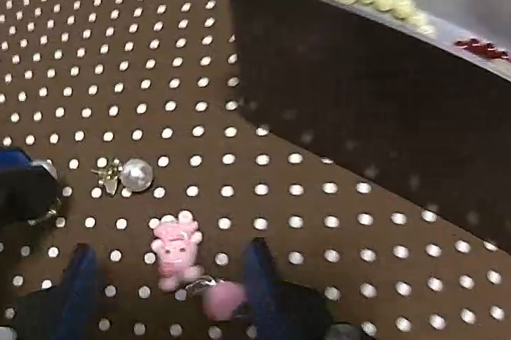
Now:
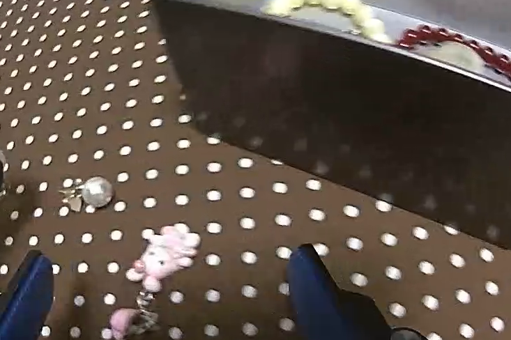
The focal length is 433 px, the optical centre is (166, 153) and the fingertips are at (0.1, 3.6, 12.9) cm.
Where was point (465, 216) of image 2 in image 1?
[504, 233]
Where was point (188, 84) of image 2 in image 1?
[245, 69]
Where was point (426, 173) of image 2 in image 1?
[472, 187]
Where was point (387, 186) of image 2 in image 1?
[434, 196]
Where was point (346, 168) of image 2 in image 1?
[395, 174]
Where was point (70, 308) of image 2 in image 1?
[99, 298]
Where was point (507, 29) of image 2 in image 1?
out of view
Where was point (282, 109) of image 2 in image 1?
[337, 105]
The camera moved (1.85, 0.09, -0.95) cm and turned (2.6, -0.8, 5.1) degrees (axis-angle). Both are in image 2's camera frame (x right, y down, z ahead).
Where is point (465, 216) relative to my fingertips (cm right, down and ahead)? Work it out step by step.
Match in image 1: (504, 233)
Lens distortion: too large to triangulate
Depth ≈ 11.3 cm
Right of the camera ≈ 9.6 cm
Down from the camera ≈ 2.0 cm
Offset = (right, down, depth) - fingertips = (9.6, 2.0, 11.3) - (0.1, 3.6, 12.9) = (9.5, -1.6, -1.6) cm
Between the fingers? no
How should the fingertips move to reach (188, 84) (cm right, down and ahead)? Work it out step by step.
Match in image 1: (245, 69)
Lens distortion: small
With the camera's turn undone = (245, 69) rotated by (-2.6, 0.8, -5.1) degrees = (244, 82)
Shift in x = 244 - 188 = 56 px
Pixels from centre = 244 - 166 = 78 px
Depth = (focal length * move right - pixels from centre * move ahead) / shift = (433 * 1.85 - 78 * (-0.95)) / 56 = (801.05 - (-74.1)) / 56 = 875.15 / 56 = 15.6 cm
Right of the camera = (x - centre x) * depth / focal length = (188 - 166) * 15.6 / 433 = 0.8 cm
Down from the camera = (y - centre y) * depth / focal length = (84 - 153) * 15.6 / 433 = -2.5 cm
Offset = (right, down, depth) - fingertips = (0.8, -2.5, 15.6) - (0.1, 3.6, 12.9) = (0.7, -6.1, 2.7) cm
Between the fingers? no
